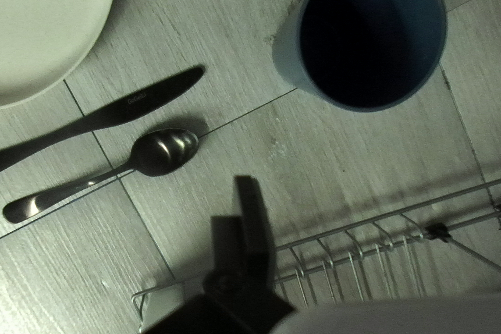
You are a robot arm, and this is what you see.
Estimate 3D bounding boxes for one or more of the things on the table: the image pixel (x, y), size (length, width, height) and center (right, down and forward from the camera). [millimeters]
1. metal spoon: [161, 152], [192, 37, 21], [-138, 9, 415] mm

